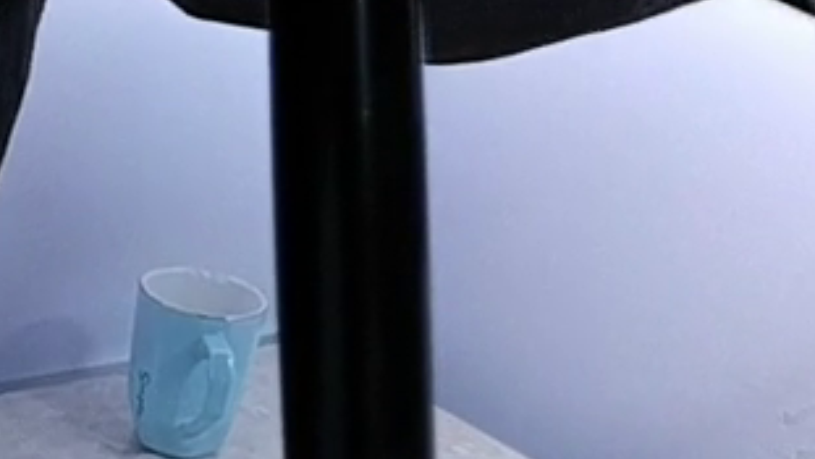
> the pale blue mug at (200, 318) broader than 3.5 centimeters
yes
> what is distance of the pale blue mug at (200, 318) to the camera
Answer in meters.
From the viewpoint of this photo, the pale blue mug at (200, 318) is 0.560 meters away.
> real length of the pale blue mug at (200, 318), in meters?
The overall length of the pale blue mug at (200, 318) works out to 0.127 meters.
